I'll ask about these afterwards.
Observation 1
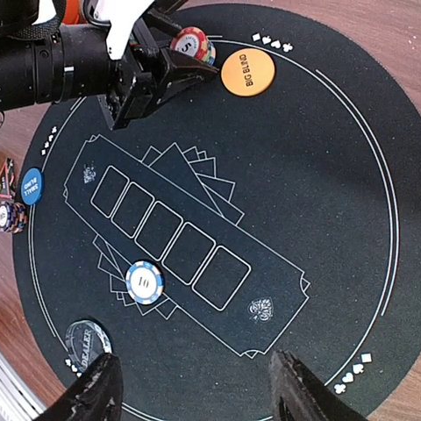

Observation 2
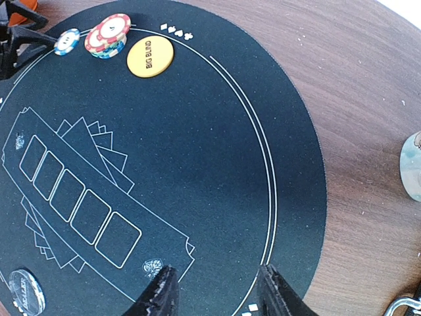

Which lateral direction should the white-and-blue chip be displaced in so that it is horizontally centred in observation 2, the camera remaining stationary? Right
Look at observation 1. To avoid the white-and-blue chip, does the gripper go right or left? Right
